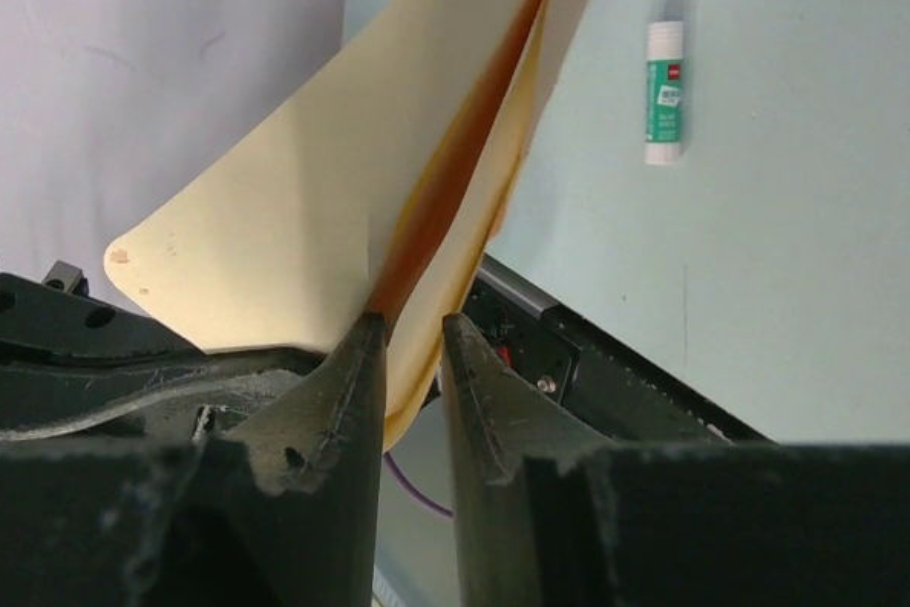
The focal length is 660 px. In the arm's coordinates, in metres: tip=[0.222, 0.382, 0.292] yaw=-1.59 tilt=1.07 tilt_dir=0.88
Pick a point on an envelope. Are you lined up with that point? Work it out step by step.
Envelope: at (374, 167)
Spot straight below the gripper: (908, 177)
Offset right in the image ≈ 0.007 m (measured in the arm's xy plane; from this camera angle, the point appears left of the landing spot)
Offset up in the image ≈ 0.038 m
Image right, in the arm's axes = (cos(yaw), sin(yaw)) = (cos(-1.59), sin(-1.59)) = (-0.019, -1.000)
Image up, in the arm's axes = (-sin(yaw), cos(yaw)) = (1.000, -0.019)
Move = offset right × image right + offset up × image up = 0.007 × (-0.019, -1.000) + 0.038 × (1.000, -0.019) = (0.038, -0.008) m
Target = tip + move = (0.222, 0.382) + (0.038, -0.008) = (0.260, 0.374) m
Distance to move = √(0.038² + (-0.008)²) = 0.039 m
Lined up (within 0.02 m)? 0.039 ≥ 0.02, so no
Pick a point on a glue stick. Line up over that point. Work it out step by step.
Glue stick: at (667, 91)
Spot straight below the gripper: (908, 177)
Offset right in the image ≈ -0.119 m
Offset up in the image ≈ 0.032 m
Image right, in the arm's axes = (cos(yaw), sin(yaw)) = (cos(-1.59), sin(-1.59)) = (-0.019, -1.000)
Image up, in the arm's axes = (-sin(yaw), cos(yaw)) = (1.000, -0.019)
Move = offset right × image right + offset up × image up = -0.119 × (-0.019, -1.000) + 0.032 × (1.000, -0.019) = (0.034, 0.118) m
Target = tip + move = (0.222, 0.382) + (0.034, 0.118) = (0.256, 0.500) m
Distance to move = √(0.034² + 0.118²) = 0.123 m
Already lined up (within 0.02 m)? 0.123 ≥ 0.02, so no
